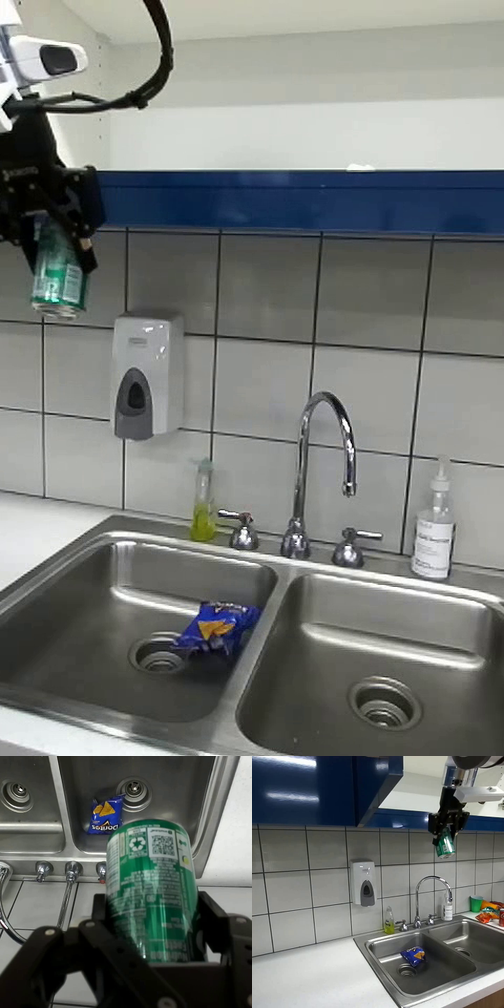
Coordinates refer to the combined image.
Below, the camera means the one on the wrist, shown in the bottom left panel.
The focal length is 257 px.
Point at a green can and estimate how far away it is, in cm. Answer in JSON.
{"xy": [151, 892], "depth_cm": 13.7}
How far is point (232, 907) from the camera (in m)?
0.769
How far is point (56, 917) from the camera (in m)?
0.786
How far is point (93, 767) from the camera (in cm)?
71.2
